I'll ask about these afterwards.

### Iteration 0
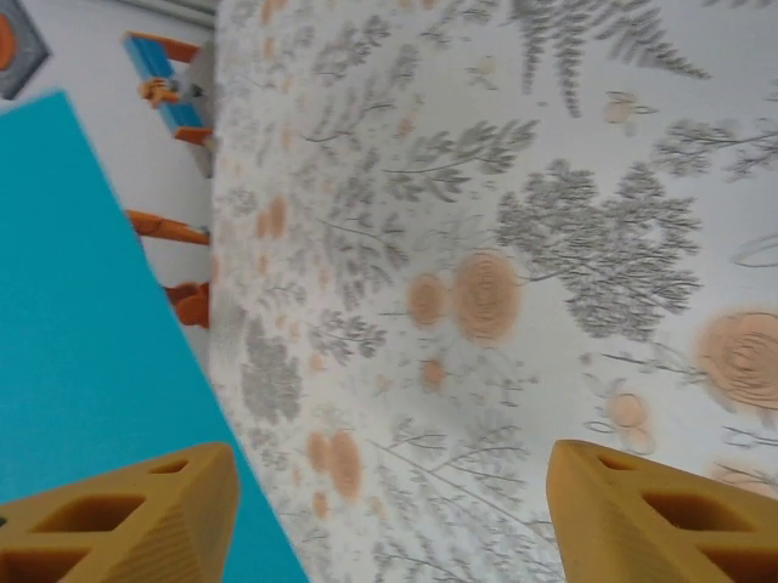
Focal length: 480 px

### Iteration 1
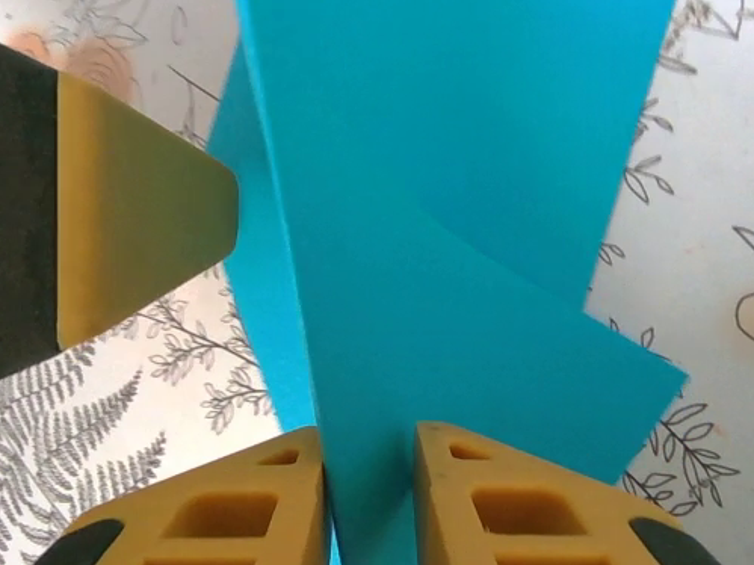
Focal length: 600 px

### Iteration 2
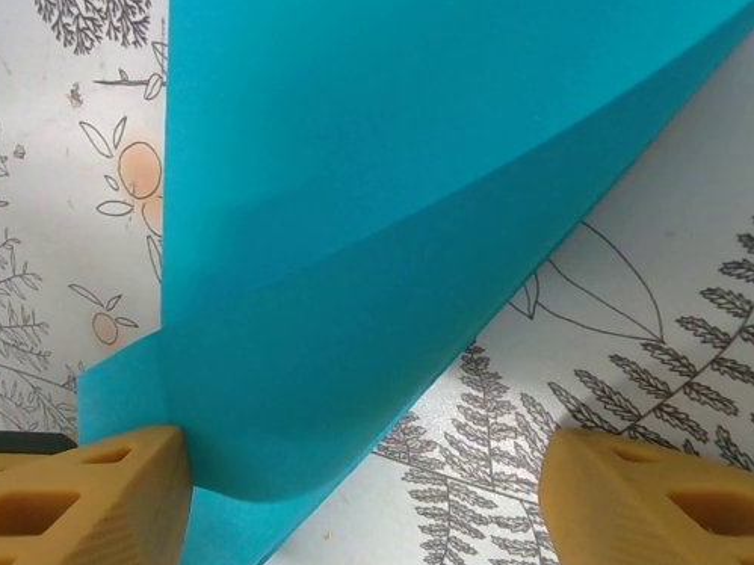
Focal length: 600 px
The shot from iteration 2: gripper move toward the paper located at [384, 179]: 2 mm right / 41 mm up / 14 mm forward
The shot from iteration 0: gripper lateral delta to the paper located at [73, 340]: 88 mm left

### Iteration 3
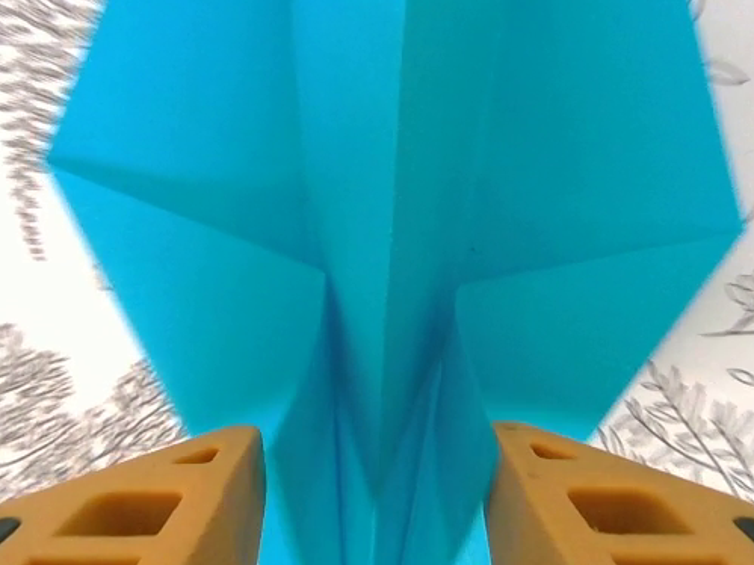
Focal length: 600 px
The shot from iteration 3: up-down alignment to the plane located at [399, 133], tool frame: 43 mm up
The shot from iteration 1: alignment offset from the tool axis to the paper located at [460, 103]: 16 mm right / 46 mm up
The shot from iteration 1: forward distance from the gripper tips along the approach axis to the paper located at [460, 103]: 40 mm
